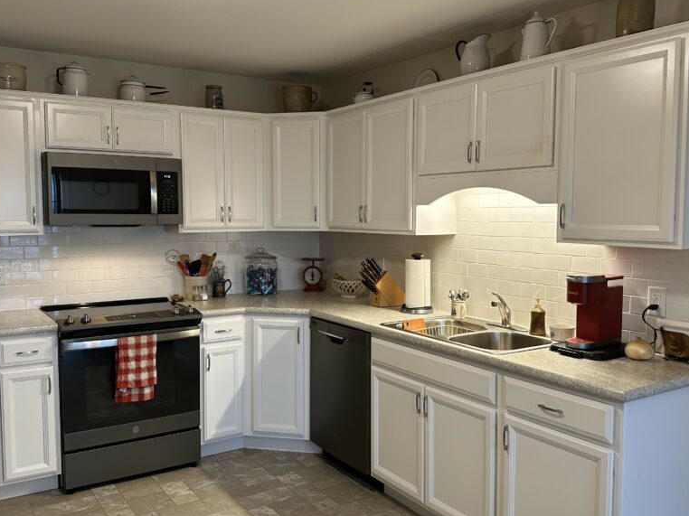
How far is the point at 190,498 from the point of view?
11.1 ft

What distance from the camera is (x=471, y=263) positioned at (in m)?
3.60

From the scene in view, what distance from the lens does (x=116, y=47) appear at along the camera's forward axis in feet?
12.4

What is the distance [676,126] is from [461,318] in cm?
158

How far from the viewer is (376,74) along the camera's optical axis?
432 centimetres

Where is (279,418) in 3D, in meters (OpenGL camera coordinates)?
(-0.41, -1.02, -4.01)

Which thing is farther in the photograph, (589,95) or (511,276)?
(511,276)

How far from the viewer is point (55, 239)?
3.93m

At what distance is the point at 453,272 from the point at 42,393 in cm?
237

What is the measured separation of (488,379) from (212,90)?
270 cm

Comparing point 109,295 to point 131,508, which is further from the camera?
point 109,295

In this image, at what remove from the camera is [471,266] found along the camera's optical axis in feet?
11.8

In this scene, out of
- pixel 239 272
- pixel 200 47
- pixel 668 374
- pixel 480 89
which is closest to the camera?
pixel 668 374

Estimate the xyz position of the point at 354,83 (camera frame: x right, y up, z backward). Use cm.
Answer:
(7, 125, -458)

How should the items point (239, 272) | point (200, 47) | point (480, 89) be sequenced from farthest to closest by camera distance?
1. point (239, 272)
2. point (200, 47)
3. point (480, 89)

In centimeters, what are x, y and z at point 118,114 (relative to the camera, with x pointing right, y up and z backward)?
(-135, 86, -379)

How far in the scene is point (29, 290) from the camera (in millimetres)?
3860

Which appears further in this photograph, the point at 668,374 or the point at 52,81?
the point at 52,81

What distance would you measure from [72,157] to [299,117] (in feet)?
4.85

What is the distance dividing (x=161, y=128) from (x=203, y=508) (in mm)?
2246

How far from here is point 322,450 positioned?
13.2 ft

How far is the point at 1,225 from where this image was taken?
3.49 metres

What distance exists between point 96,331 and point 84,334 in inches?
2.5
